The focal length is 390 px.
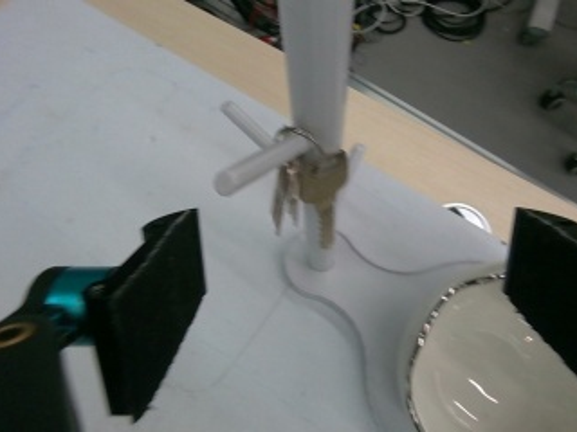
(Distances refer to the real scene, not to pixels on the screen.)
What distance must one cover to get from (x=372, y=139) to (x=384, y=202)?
0.077 m

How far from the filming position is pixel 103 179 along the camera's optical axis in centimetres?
37.0

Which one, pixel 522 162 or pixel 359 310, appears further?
pixel 522 162

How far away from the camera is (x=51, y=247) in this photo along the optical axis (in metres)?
0.346

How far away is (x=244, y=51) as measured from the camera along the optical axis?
436mm

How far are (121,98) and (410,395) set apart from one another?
14.84 inches

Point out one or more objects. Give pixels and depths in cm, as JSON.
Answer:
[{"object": "white post stand", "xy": [320, 54], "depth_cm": 10.7}, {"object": "white bowl", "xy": [475, 378], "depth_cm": 26.2}]

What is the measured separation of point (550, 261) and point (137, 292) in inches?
3.30

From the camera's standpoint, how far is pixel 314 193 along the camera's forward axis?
159mm

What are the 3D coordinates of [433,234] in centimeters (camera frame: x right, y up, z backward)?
(12.3, -1.6, -32.3)

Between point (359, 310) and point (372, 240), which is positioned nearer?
point (359, 310)

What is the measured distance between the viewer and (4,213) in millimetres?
363

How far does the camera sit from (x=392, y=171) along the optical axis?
0.366 metres

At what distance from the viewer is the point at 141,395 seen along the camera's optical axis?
7.3 cm

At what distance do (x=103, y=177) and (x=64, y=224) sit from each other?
0.053 metres

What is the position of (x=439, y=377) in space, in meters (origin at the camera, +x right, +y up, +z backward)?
(0.104, -0.111, -0.263)

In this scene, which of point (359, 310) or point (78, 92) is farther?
point (78, 92)

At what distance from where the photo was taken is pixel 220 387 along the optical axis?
29.0 centimetres
